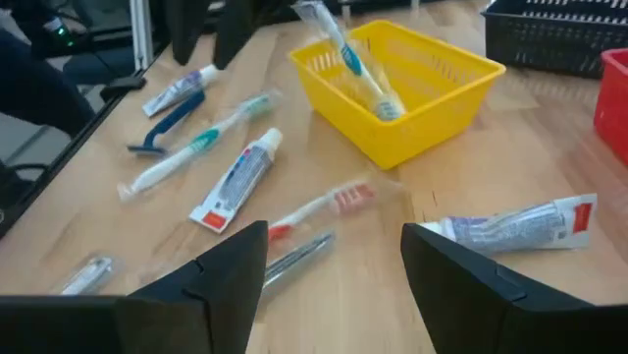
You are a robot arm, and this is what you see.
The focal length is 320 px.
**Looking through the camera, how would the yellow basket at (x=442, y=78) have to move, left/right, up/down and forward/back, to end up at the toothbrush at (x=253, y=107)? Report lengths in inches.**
6.9 inches to the left, then 0.6 inches down, then 2.1 inches forward

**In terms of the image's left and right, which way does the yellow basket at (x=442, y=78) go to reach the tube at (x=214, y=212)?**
Left

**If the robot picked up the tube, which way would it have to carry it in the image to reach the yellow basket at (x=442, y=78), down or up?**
Up

